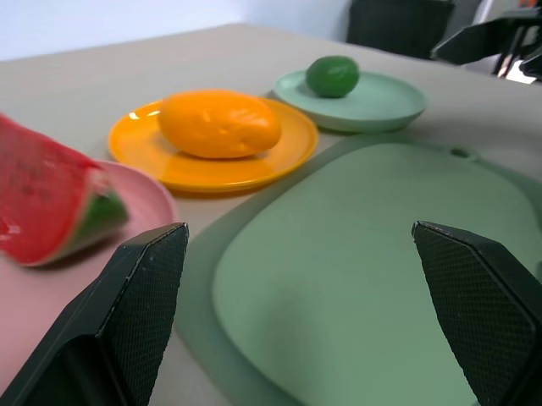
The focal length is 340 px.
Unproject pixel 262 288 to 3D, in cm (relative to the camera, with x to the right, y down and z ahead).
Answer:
(-0.5, 4.7, 18.9)

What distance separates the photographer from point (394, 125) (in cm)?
36.1

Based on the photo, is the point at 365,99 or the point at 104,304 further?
the point at 365,99

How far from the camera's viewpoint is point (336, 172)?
29.1cm

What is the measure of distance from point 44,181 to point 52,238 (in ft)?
0.103

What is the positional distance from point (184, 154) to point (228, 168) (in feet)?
0.158

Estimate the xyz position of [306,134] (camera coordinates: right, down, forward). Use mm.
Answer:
(36, -70, 333)

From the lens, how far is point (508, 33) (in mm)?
263

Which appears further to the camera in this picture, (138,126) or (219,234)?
(138,126)

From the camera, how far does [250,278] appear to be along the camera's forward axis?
0.636 ft

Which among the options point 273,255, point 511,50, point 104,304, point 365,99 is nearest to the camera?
point 104,304

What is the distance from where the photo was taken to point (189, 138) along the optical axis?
283 mm

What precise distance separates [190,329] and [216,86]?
0.362 metres

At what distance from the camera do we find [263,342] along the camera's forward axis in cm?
16.2

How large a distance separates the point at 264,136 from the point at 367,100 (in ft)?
0.714

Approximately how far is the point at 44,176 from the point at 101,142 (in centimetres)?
14.8

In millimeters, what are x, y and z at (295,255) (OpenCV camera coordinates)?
(16, 32, 213)

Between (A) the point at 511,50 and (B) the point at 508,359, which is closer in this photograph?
(B) the point at 508,359

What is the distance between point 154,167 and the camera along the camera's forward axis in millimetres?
276

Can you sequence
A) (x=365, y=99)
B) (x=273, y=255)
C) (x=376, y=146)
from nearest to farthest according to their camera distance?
(x=273, y=255) < (x=376, y=146) < (x=365, y=99)

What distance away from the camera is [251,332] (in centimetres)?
16.6

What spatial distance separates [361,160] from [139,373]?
28.0 cm

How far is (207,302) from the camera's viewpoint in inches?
7.02
